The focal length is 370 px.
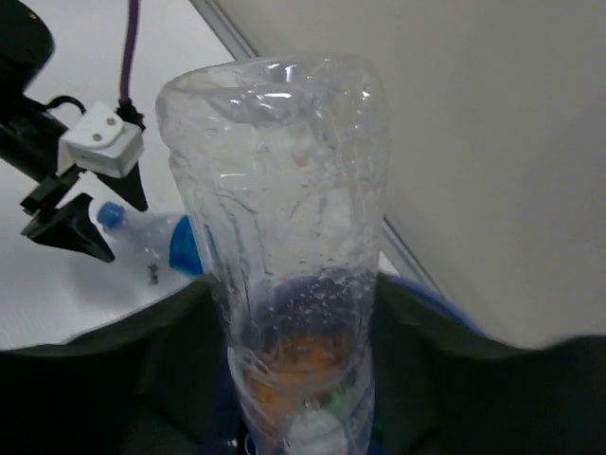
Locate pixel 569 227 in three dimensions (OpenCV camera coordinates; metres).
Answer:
(0.276, 0.002, 0.393)

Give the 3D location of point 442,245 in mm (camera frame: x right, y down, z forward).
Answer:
(196, 30, 554)

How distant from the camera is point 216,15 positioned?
0.719 metres

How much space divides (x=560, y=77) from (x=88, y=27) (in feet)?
2.287

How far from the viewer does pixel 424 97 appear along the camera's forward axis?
0.463 m

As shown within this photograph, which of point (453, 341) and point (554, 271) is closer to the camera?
point (453, 341)

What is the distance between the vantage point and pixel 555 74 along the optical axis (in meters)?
0.341

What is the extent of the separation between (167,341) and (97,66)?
66.4 centimetres

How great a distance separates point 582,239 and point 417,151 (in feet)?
0.724

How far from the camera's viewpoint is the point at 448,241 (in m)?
0.542

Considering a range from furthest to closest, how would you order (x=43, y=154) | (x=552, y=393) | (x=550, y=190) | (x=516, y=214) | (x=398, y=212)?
1. (x=398, y=212)
2. (x=516, y=214)
3. (x=550, y=190)
4. (x=43, y=154)
5. (x=552, y=393)

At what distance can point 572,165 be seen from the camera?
364 millimetres

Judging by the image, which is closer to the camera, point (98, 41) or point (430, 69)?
point (430, 69)

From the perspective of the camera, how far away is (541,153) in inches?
15.05

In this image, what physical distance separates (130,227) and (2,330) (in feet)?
0.575

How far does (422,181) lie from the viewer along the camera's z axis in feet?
1.732

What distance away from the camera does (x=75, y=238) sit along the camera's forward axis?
36.8cm
